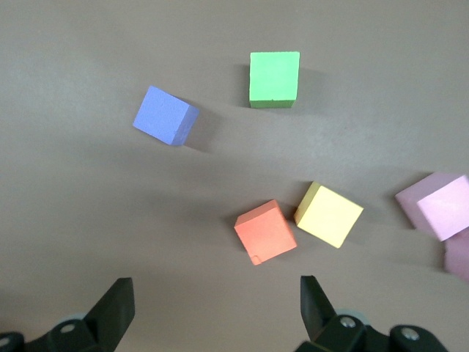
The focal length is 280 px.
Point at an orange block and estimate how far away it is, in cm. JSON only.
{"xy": [264, 232], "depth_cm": 37.2}
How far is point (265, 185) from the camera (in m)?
0.423
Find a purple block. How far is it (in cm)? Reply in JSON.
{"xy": [165, 117], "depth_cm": 36.8}
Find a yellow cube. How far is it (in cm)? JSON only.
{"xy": [325, 214], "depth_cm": 35.6}
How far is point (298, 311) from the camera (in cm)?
43.3
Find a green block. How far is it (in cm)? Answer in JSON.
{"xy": [274, 71], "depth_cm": 34.8}
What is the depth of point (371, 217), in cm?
41.0
